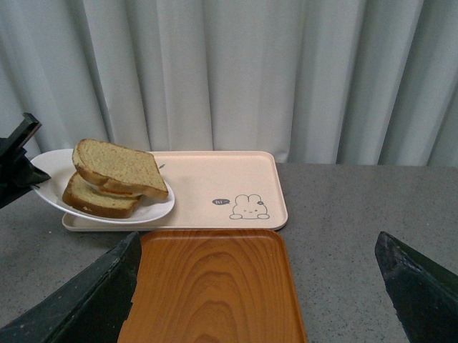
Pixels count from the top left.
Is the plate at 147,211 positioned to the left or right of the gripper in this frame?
left

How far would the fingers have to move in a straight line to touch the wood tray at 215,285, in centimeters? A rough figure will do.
30 cm

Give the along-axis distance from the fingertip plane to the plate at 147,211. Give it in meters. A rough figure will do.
0.30 m

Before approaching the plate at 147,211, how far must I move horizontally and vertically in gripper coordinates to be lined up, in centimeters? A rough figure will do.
left by 14 cm; down by 21 cm

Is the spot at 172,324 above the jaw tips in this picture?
no

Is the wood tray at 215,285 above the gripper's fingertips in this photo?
no

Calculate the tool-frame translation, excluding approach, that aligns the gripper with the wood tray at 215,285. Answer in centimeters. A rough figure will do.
left by 3 cm; down by 24 cm

